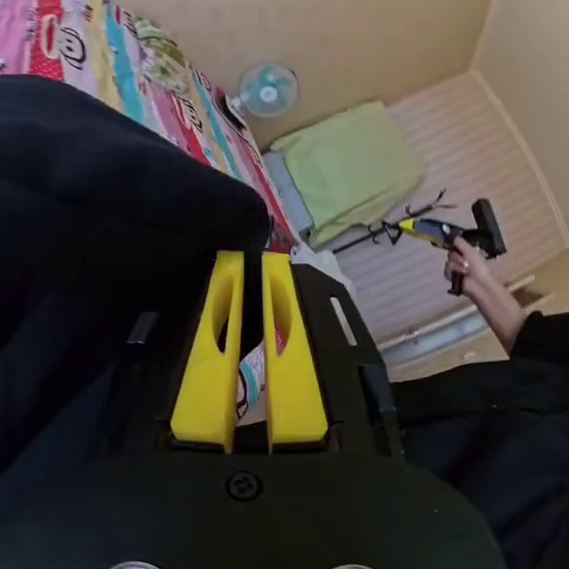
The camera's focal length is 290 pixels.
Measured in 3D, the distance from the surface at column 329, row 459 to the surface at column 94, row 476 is 1.9 inches.
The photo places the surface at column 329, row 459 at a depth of 2.1 inches.
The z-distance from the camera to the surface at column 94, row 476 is 1.8 inches.
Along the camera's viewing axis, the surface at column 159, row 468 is 1.9 inches out.
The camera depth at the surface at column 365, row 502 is 1.9 inches.
